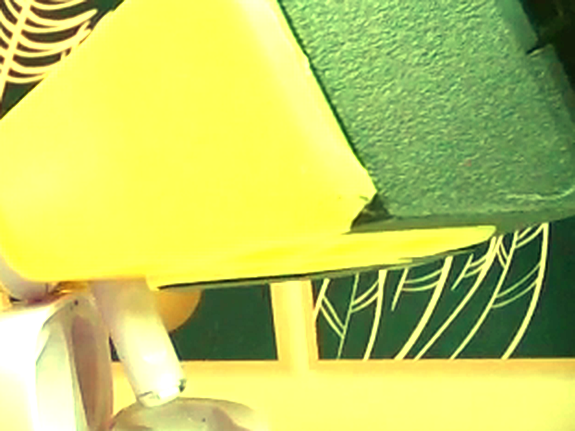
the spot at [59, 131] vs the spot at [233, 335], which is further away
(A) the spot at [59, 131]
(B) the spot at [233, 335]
(B)
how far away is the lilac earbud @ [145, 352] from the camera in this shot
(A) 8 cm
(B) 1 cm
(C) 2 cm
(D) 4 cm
(A)
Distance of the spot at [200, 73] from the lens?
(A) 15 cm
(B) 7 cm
(B)
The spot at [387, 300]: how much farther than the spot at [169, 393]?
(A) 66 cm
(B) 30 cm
(A)
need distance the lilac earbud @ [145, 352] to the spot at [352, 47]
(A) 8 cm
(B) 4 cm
(B)
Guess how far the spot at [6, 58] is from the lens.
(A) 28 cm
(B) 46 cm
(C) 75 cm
(C)
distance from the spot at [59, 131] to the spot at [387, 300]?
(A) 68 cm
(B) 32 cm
(A)
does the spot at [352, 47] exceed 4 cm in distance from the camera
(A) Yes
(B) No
(A)
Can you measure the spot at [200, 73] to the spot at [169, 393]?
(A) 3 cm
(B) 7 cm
(A)
